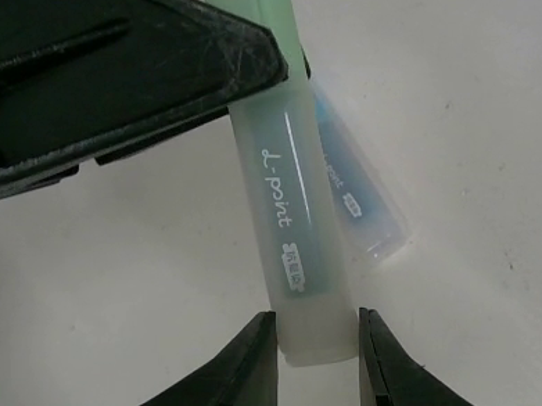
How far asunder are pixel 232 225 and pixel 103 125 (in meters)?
0.180

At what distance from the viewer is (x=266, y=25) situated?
149 mm

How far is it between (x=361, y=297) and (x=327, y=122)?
0.091 metres

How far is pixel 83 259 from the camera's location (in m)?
0.377

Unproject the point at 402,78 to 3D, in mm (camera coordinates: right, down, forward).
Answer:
(64, -60, 267)

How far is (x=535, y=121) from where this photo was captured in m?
0.228

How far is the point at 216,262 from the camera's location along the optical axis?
0.315m

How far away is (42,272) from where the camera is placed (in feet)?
1.310

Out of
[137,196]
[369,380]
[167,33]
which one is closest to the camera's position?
[369,380]

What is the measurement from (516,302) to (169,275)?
199mm

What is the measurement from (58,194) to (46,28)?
283mm

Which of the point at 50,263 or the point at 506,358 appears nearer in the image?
the point at 506,358

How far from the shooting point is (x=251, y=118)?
0.148 meters

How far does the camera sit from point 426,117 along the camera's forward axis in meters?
0.257

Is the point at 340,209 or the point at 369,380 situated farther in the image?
the point at 340,209

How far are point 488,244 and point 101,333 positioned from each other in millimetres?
249

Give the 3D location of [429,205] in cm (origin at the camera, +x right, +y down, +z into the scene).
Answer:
(7.4, 0.1, 25.0)

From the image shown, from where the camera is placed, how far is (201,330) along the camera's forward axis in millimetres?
315

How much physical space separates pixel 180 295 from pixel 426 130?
169 mm

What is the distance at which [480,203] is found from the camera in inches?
9.32

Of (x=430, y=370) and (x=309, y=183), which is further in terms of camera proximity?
(x=430, y=370)

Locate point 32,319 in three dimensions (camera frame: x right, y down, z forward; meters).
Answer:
(-0.166, 0.082, 0.400)

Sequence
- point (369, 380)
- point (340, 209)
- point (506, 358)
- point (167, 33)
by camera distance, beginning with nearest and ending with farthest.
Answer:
point (369, 380) → point (167, 33) → point (506, 358) → point (340, 209)
